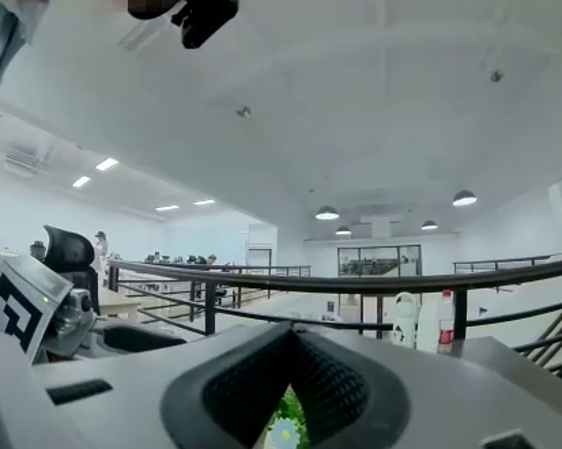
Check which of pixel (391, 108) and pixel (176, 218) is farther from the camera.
Pixel (176, 218)
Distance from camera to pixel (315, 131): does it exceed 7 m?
No
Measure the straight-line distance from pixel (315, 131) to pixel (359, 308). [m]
About 7.33 m
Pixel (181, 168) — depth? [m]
About 2.92 m
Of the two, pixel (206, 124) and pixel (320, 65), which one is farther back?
Pixel (206, 124)
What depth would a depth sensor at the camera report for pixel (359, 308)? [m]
About 7.94 m
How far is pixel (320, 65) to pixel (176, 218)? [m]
About 7.40 m
